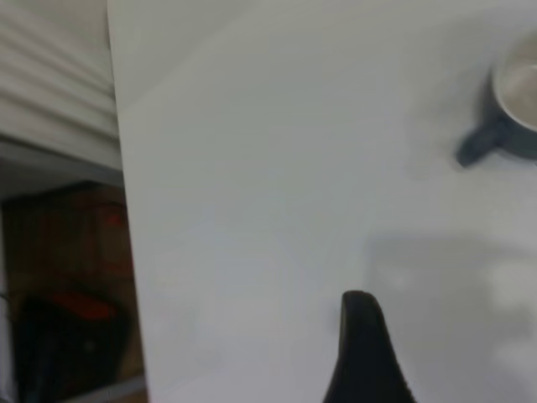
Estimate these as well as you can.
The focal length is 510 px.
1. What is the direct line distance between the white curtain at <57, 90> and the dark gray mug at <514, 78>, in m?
0.459 m
